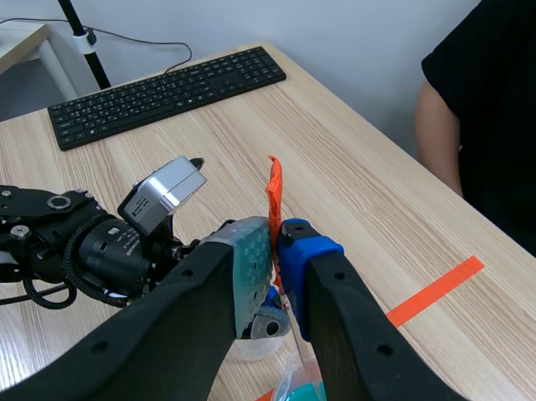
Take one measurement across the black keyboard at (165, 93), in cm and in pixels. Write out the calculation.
Physical size: about 41.4 cm
Edge pixels: (54, 129), (272, 60)
Size in pixels = sqrt((272 - 54)^2 + (129 - 60)^2) = 229 px
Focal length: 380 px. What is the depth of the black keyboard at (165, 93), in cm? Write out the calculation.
Distance from the camera = focal length * physical size / size in pixels = 380 * 41.4 / 229 = 68.7 cm
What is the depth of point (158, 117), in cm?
65.2
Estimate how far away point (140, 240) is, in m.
0.272
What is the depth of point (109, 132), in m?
0.624
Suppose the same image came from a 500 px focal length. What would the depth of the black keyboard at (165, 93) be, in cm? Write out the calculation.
Distance from the camera = focal length * physical size / size in pixels = 500 * 41.4 / 229 = 90.4 cm
